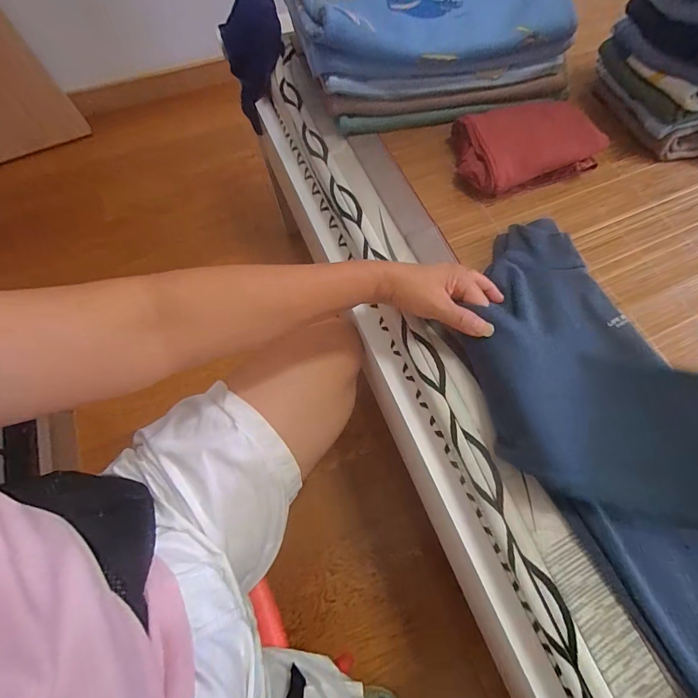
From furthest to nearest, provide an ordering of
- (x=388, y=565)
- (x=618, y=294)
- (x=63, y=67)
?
(x=63, y=67), (x=388, y=565), (x=618, y=294)

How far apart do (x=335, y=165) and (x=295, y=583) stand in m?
0.715

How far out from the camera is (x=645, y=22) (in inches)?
17.70

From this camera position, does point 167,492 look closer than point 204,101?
Yes

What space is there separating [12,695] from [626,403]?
0.442 meters

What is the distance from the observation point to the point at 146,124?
115.6 cm

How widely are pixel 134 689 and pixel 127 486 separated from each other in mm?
212

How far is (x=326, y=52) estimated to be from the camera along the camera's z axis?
442 mm

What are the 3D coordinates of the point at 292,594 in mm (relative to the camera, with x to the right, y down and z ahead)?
(-97, 443, 711)

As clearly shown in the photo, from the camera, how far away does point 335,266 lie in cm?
36.5

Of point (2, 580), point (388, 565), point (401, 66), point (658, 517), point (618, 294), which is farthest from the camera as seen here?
point (388, 565)

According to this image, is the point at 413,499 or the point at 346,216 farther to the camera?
the point at 413,499

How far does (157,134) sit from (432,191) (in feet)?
3.388

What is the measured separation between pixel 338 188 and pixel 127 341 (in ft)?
1.066

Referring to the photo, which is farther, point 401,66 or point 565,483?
point 401,66

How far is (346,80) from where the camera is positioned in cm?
47.1

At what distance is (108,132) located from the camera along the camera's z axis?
3.700 feet

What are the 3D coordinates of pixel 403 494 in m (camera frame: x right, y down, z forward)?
(0.114, 0.288, 0.757)

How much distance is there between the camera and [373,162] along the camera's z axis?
496 millimetres

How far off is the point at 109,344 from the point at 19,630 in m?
0.162

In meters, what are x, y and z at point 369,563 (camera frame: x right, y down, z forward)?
(0.043, 0.401, 0.725)

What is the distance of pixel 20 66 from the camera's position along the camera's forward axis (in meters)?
0.961

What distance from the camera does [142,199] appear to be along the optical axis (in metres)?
1.176
